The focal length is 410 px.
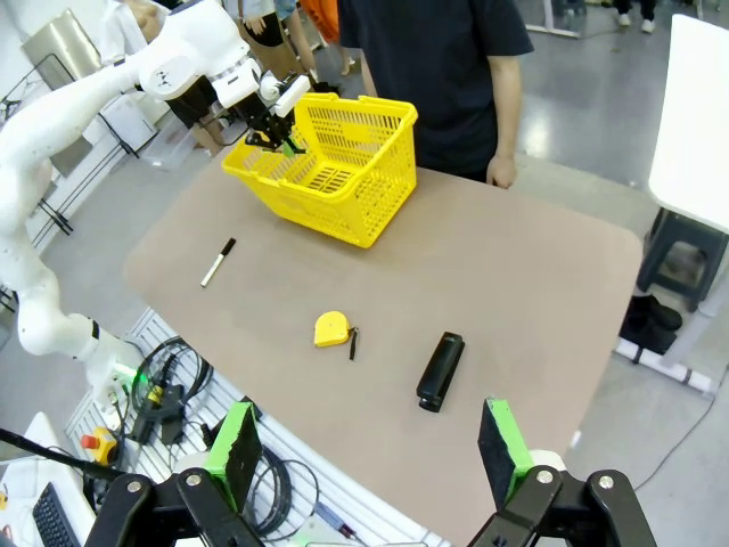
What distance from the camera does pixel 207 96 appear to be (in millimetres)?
2279

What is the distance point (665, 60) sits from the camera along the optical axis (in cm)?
219.1

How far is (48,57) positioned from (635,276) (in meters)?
4.942

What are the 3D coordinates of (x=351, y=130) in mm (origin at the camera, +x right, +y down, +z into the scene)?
(-28, -329, 847)

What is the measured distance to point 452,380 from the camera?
0.610 meters

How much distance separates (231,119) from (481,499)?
343.1 cm

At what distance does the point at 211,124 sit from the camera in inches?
103.67

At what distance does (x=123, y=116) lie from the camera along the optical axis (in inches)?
140.54

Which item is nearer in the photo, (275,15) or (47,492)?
(47,492)

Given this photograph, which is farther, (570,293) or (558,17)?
(558,17)

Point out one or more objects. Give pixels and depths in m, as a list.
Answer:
- tape measure [330,331]: 0.703 m

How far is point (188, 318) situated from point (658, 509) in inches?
61.68

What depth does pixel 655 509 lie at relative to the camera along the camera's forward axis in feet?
3.277

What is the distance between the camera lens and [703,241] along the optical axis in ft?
3.589

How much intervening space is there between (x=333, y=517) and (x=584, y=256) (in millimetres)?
645

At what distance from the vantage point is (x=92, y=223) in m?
3.310

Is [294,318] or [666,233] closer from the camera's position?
[294,318]

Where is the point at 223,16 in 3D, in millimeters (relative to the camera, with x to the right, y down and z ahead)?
(-215, -409, 514)
